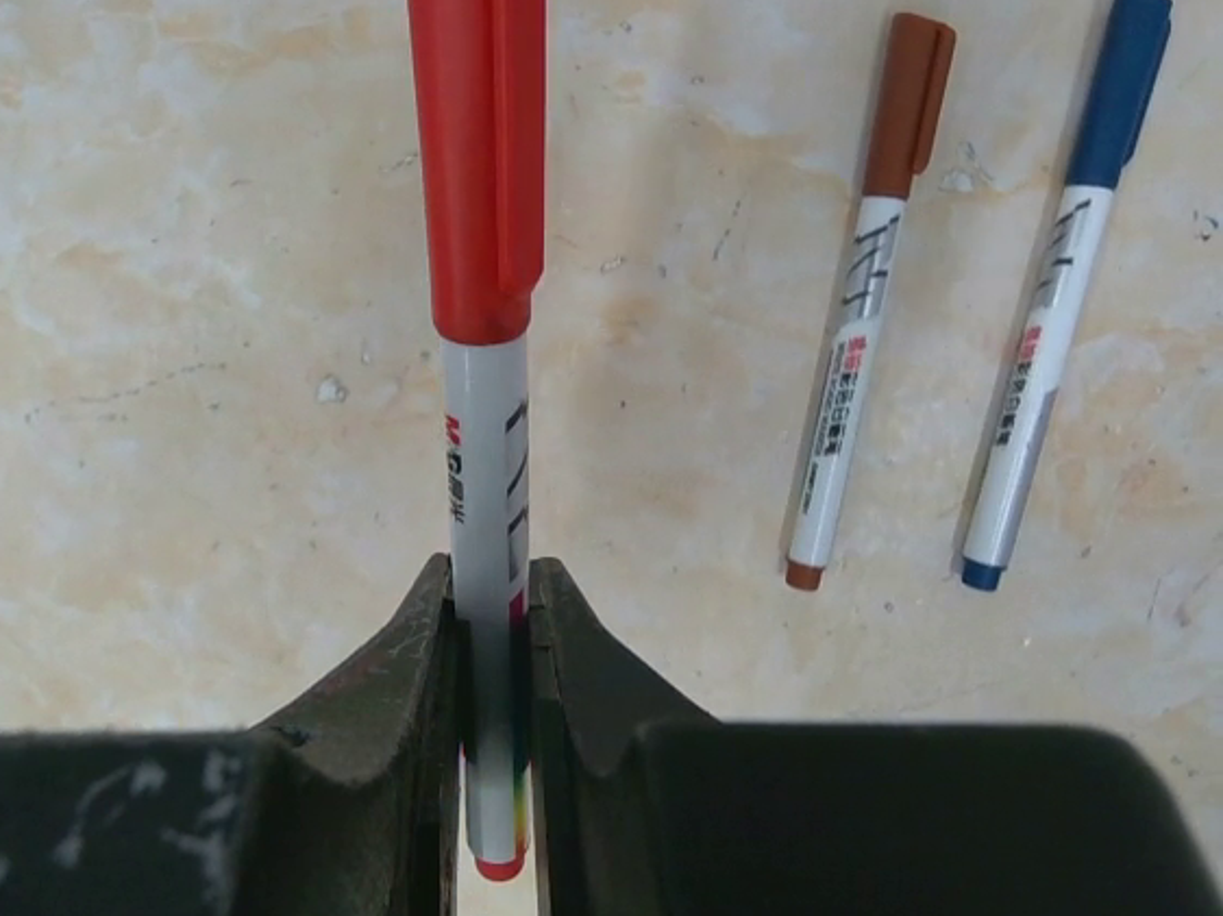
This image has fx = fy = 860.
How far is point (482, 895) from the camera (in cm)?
26.4
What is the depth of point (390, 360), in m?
0.236
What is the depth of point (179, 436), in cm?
24.9
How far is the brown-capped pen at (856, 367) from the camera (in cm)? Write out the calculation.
Real size ≈ 13.9 cm
Endpoints: (813, 589), (926, 17)
Size in pixels = √((926 - 813)² + (589 - 17)²) = 583 px
Depth = focal length · real size / size in pixels = 860 · 13.9 / 583 = 20.5 cm
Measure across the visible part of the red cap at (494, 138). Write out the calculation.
Real size ≈ 1.2 cm
Endpoints: (421, 138), (545, 138)
Size in pixels = 545 - 421 = 124 px
